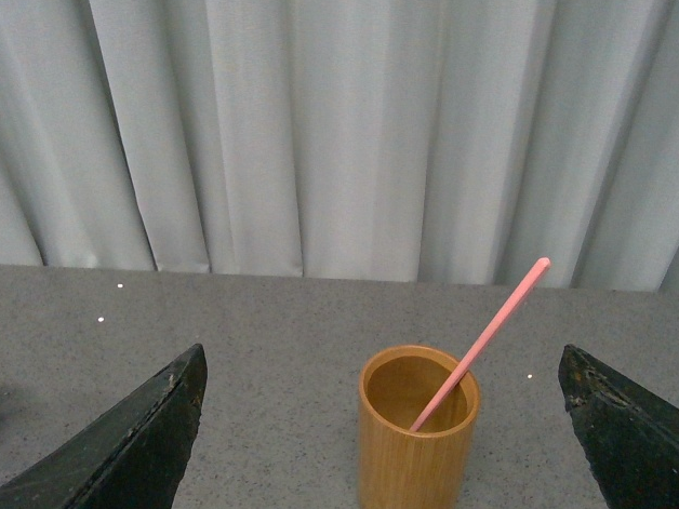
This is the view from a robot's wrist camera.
Operator: which of the spot at pixel (559,226) and the spot at pixel (289,458) does the camera see from farther away
Answer in a sentence.
Robot: Of the spot at pixel (559,226) and the spot at pixel (289,458), the one with the larger depth is the spot at pixel (559,226).
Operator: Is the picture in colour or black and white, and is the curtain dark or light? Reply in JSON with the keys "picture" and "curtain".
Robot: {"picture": "colour", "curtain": "light"}
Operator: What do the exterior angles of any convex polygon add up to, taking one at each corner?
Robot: 360 degrees
Operator: For my depth test, please say which of the spot at pixel (415,77) and the spot at pixel (423,200) is the farther object. Answer in a sentence.
Robot: As for the spot at pixel (415,77) and the spot at pixel (423,200), the farther away is the spot at pixel (423,200).
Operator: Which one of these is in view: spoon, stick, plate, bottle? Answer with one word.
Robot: Stick
Operator: Could you estimate how far the holder seen at (416,441) is from the camera in metres? Answer in a sentence.
Robot: The camera sees the holder seen at (416,441) at a depth of 0.26 m.
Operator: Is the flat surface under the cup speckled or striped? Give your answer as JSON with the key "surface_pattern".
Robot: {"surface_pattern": "speckled"}
